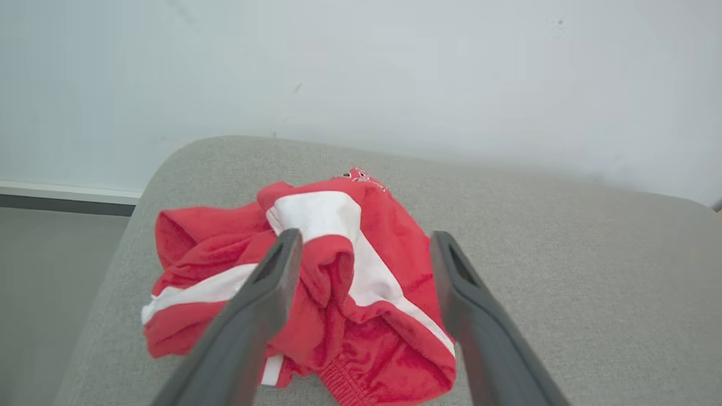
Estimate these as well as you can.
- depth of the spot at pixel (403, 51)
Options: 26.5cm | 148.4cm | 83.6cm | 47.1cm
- 47.1cm
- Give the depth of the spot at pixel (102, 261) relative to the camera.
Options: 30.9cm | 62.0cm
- 62.0cm
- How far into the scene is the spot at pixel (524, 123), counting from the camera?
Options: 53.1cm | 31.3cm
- 53.1cm
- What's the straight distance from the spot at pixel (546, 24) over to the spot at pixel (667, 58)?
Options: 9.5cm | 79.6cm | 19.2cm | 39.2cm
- 19.2cm
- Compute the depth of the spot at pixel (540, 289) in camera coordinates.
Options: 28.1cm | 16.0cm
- 28.1cm
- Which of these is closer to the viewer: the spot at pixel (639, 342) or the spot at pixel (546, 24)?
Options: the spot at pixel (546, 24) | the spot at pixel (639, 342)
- the spot at pixel (639, 342)
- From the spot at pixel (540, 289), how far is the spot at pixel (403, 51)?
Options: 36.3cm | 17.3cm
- 36.3cm
